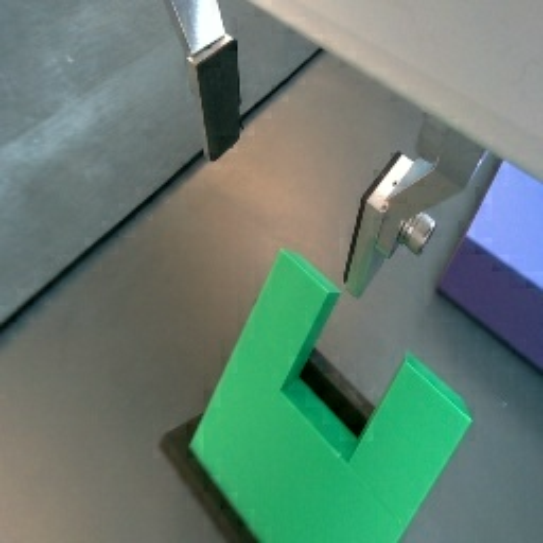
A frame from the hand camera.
Query: What is the depth value of the point at (24, 242)? Answer in inches. Number only.
Result: 9.9
Query: farther from camera: the point at (467, 499) or the point at (384, 363)?
Result: point at (384, 363)
Query: Does the point at (374, 164) fall at a range of less than 30 in from the camera?
Result: Yes.
Query: In this picture, how far from the camera is the point at (225, 518)? Answer in inches. Number only.
Result: 6.5
Query: Where along the depth axis is the point at (338, 514), counting from the camera? Answer in inches. Number only.
Result: 6.0
Query: So how far away from us is the point at (268, 429) in this picture? Answer in inches. Number only.
Result: 6.6
Query: How far is it from the point at (374, 164) over to the point at (384, 363)? Answer in inches. Number only.
Result: 6.4
